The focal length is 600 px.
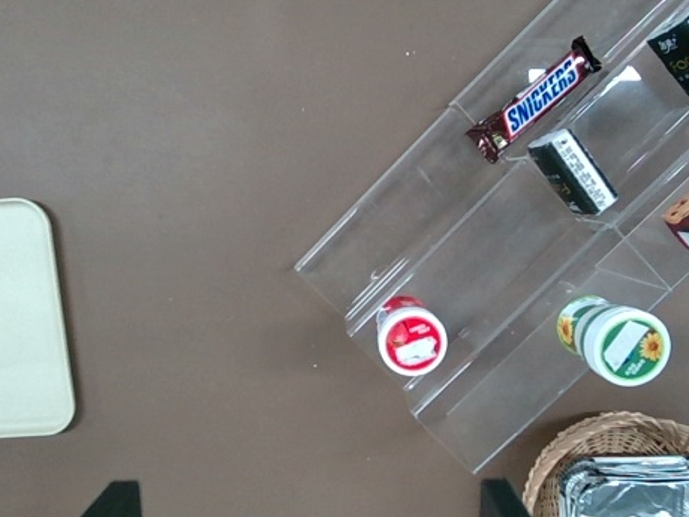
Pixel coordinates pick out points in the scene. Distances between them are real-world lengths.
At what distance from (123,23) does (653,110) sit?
1.737 ft

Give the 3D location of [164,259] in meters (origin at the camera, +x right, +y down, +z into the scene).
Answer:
(-0.190, 0.002, 0.629)

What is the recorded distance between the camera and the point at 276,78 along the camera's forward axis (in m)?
0.60

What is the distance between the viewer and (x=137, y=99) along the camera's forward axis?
610 mm

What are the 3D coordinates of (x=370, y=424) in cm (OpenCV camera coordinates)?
(2.9, 18.2, 64.4)

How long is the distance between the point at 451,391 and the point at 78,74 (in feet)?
1.63

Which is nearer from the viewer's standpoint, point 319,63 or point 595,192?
point 595,192

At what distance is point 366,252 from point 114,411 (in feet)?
1.07

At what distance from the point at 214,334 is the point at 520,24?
443 mm

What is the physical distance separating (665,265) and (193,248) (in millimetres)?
479

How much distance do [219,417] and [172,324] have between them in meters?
0.11

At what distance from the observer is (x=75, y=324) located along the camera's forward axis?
2.093ft

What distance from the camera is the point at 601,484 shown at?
0.60 meters

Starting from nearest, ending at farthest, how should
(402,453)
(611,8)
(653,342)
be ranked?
(653,342) → (611,8) → (402,453)

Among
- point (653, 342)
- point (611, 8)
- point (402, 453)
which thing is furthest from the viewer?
point (402, 453)

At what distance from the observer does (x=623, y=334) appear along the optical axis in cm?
38.4

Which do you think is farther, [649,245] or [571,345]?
[649,245]

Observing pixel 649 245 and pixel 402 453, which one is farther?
pixel 402 453

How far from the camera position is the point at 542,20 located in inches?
23.09

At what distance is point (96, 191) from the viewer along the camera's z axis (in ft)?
2.04

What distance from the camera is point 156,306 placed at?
63.4 centimetres

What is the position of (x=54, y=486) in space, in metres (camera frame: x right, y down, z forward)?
(-0.323, 0.255, 0.663)

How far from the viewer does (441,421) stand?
0.62 metres
